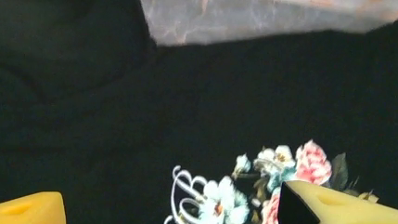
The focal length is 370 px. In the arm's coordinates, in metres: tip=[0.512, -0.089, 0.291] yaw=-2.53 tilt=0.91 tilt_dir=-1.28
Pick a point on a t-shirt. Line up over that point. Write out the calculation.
T-shirt: pixel (59, 112)
Going straight down, the gripper lands at: (63, 214)
Offset right in the picture ≈ -0.013 m
Offset up in the picture ≈ 0.093 m
Picture right, in the arm's axes = (cos(yaw), sin(yaw)) = (cos(-2.53), sin(-2.53)) = (-0.819, -0.574)
Picture up, in the arm's axes = (-sin(yaw), cos(yaw)) = (0.574, -0.819)
Move = offset right * picture right + offset up * picture up = -0.013 * (-0.819, -0.574) + 0.093 * (0.574, -0.819) = (0.064, -0.069) m
New position = tip + move = (0.512, -0.089) + (0.064, -0.069) = (0.576, -0.158) m
Distance to move = sqrt(0.064^2 + (-0.069)^2) = 0.094 m
Lined up to begin with (within 0.02 m)? 0.094 >= 0.02, so no
